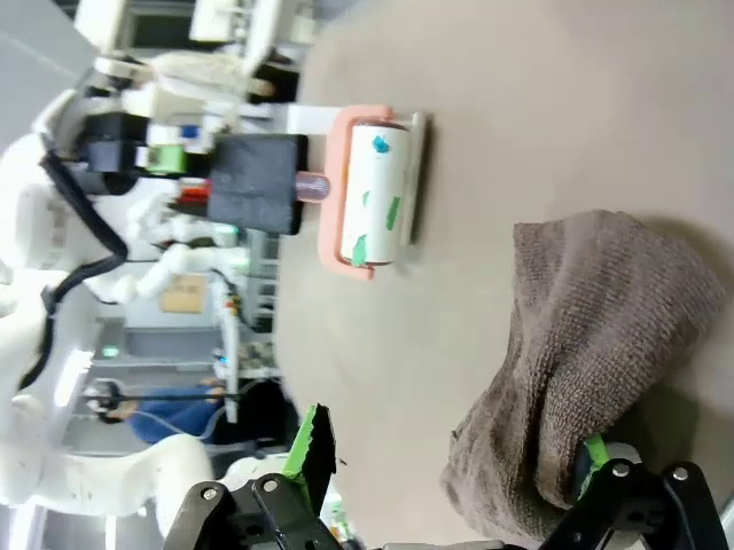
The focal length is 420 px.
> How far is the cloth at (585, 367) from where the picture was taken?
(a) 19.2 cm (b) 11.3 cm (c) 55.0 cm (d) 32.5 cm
(b)
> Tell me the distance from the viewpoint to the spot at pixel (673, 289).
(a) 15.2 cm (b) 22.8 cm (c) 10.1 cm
(c)
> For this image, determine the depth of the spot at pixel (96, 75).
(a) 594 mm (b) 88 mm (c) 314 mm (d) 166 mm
(c)
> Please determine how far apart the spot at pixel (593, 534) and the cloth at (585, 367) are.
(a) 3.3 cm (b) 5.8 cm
(b)
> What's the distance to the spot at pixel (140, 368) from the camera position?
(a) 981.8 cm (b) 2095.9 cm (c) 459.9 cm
(c)
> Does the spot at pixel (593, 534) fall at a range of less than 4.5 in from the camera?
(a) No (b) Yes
(b)
